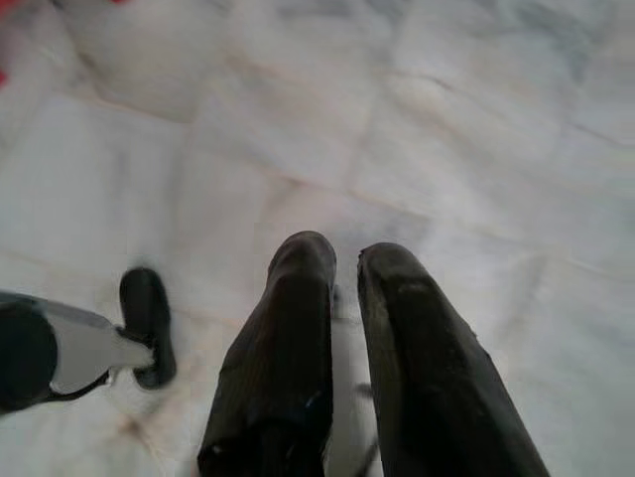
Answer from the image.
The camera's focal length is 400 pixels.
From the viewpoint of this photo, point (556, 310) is 61.7 centimetres away.
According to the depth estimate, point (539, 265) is 61.7 centimetres from the camera.
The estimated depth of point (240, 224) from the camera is 64.2 centimetres.
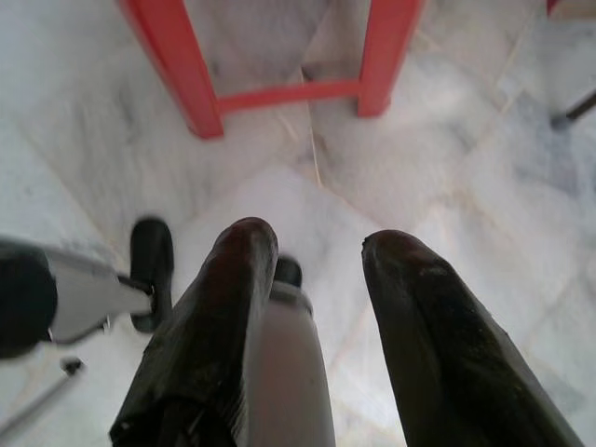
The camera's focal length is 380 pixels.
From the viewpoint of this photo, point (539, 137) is 63.9 centimetres away.
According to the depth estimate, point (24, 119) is 64.9 centimetres from the camera.
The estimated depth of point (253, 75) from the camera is 64.1 centimetres.
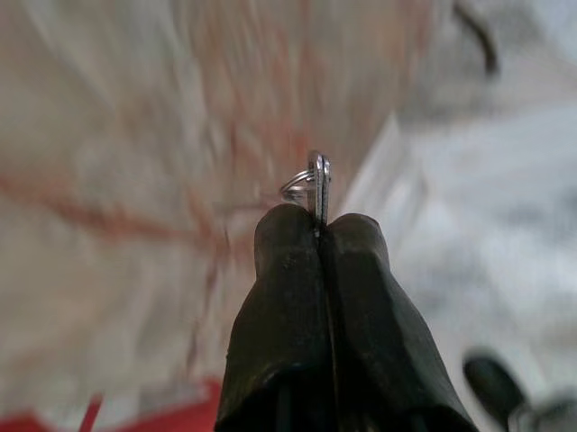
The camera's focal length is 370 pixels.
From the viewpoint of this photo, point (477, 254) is 64.7 centimetres away.
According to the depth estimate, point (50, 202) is 19.6 centimetres from the camera.
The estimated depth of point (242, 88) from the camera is 27.3 centimetres.
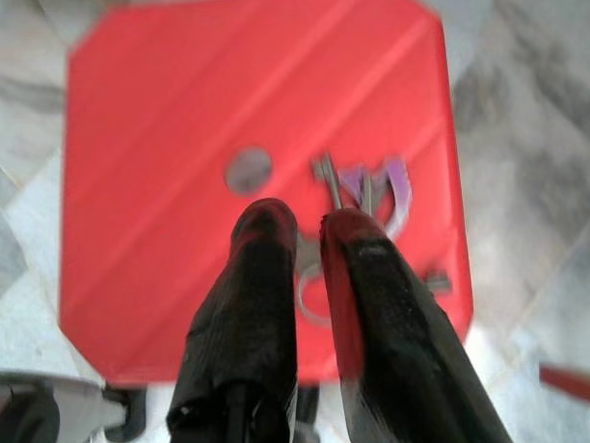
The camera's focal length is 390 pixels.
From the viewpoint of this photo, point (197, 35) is 26.0 centimetres away.
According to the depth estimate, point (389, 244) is 7.7 centimetres from the camera.
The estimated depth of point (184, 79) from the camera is 25.6 centimetres.
